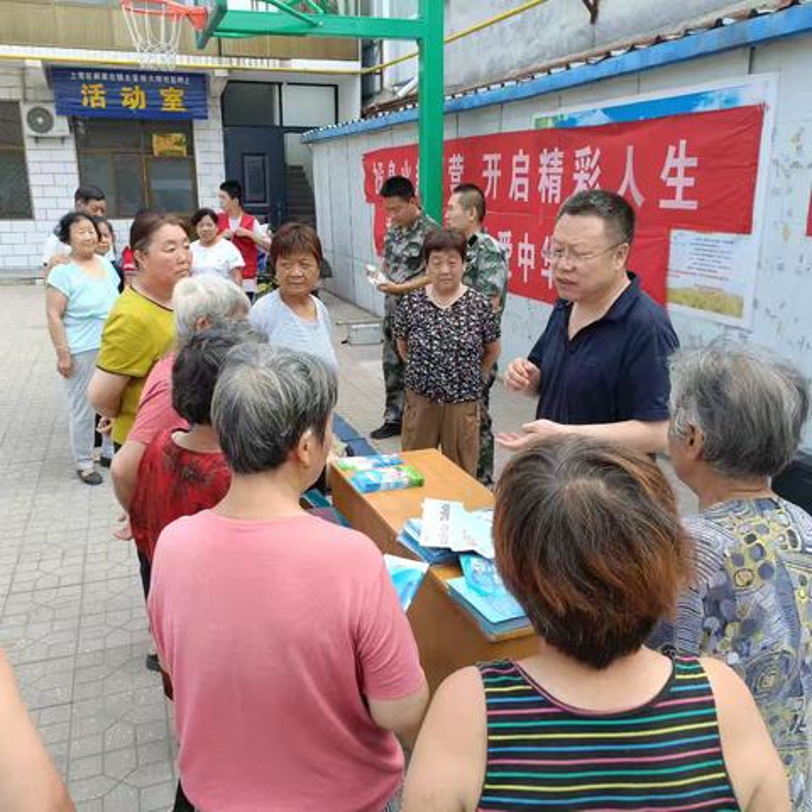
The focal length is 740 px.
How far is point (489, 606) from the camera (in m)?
1.775
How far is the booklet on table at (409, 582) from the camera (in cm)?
184.3
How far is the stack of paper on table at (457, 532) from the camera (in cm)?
212.1
